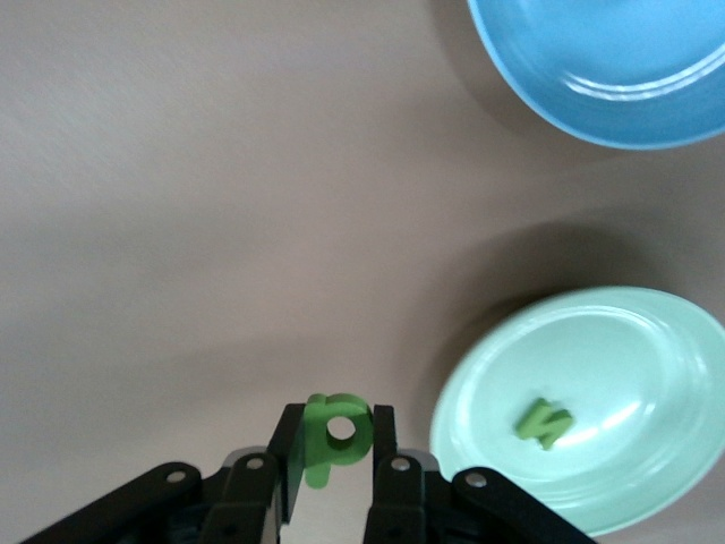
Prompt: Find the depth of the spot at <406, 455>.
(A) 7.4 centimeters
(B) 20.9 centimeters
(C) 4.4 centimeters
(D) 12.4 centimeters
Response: (D)

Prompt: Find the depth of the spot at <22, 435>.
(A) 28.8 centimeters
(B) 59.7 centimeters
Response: (A)

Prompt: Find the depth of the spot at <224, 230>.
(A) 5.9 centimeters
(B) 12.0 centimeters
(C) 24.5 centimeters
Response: (C)

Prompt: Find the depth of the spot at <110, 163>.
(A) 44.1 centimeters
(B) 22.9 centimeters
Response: (B)

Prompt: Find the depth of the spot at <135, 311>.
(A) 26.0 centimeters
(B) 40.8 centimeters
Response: (A)

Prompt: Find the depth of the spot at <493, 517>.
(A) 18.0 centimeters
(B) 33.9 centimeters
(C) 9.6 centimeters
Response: (C)

